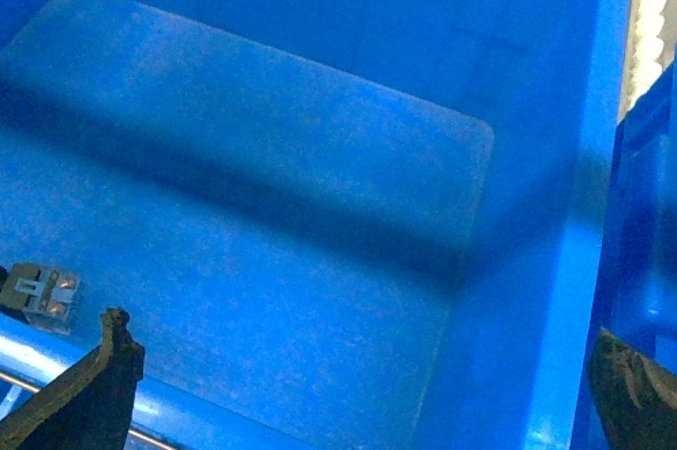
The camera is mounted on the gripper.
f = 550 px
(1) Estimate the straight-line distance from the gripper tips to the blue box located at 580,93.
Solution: around 21.9 cm
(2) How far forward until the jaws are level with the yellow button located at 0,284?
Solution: around 17.4 cm
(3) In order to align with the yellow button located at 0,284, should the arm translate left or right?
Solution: left
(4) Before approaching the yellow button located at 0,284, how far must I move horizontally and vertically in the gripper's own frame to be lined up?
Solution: left: 19.2 cm; down: 11.3 cm
